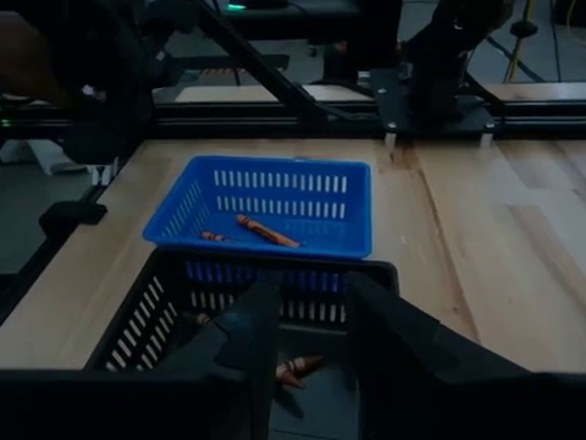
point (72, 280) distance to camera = 30.5 centimetres
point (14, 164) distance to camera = 179.9 centimetres
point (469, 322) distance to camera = 27.3 centimetres
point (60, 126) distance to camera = 49.7 centimetres
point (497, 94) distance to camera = 56.4 centimetres
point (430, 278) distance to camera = 30.4 centimetres
